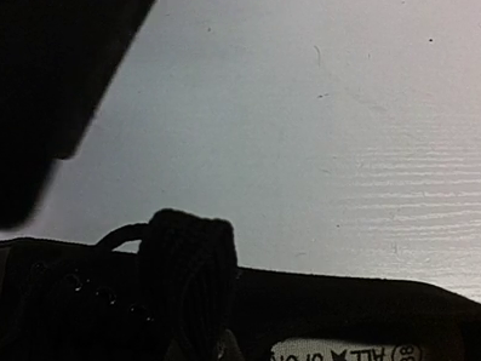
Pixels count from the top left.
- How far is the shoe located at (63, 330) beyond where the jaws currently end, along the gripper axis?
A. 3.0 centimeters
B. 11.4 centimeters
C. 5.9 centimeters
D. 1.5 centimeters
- A
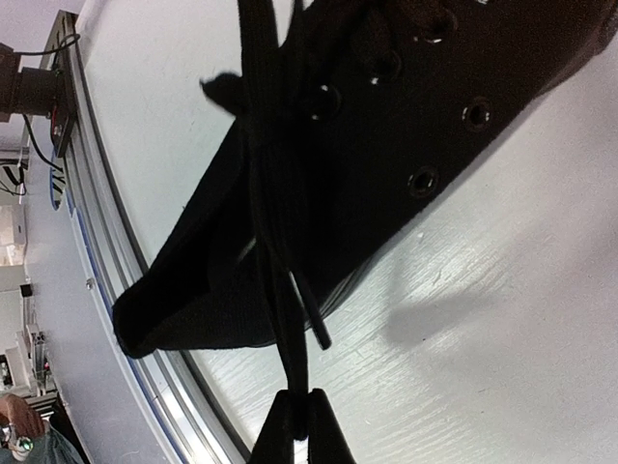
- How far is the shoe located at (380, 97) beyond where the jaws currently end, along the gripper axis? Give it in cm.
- 1.2 centimeters
